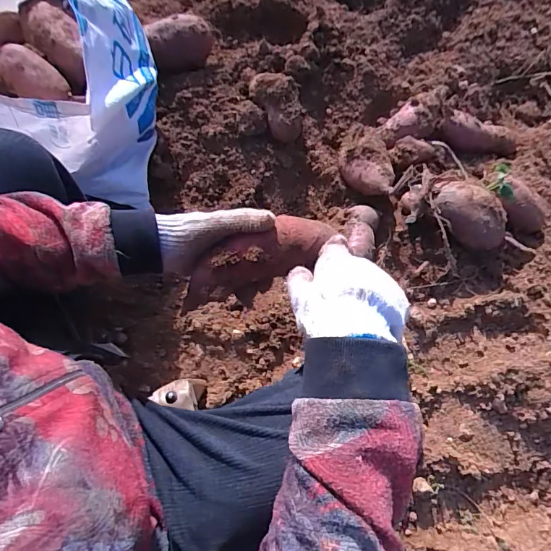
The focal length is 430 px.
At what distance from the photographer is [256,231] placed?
0.429 meters

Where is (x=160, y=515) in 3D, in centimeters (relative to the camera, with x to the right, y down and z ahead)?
(-10.3, 21.4, 35.8)

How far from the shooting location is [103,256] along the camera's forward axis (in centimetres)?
41.3

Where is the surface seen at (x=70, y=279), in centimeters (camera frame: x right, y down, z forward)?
(-20.4, 0.6, 42.5)

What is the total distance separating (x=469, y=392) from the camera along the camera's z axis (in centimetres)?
76.8

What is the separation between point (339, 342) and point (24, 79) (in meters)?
0.712

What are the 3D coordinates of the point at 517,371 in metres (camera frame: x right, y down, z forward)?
(0.437, 0.177, 0.757)

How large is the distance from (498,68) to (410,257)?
0.498 m

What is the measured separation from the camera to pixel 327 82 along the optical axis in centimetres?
95.6

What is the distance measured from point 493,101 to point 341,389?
37.70 inches

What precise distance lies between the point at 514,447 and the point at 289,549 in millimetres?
682

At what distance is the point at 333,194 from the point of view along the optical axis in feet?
2.970

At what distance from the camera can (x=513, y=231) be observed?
871mm

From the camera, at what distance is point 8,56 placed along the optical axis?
0.724 meters

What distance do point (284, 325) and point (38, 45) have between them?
0.625 m

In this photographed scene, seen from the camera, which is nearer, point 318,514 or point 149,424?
point 318,514

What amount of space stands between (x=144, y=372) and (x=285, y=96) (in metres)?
0.598

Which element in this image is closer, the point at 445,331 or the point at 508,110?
the point at 445,331

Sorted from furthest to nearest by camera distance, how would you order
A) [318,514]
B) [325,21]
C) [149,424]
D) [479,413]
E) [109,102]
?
[325,21], [479,413], [109,102], [149,424], [318,514]

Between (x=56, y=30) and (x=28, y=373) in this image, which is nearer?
(x=28, y=373)

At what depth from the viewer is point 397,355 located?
0.307m

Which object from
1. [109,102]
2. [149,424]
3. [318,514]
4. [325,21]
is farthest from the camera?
[325,21]

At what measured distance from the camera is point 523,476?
773 millimetres
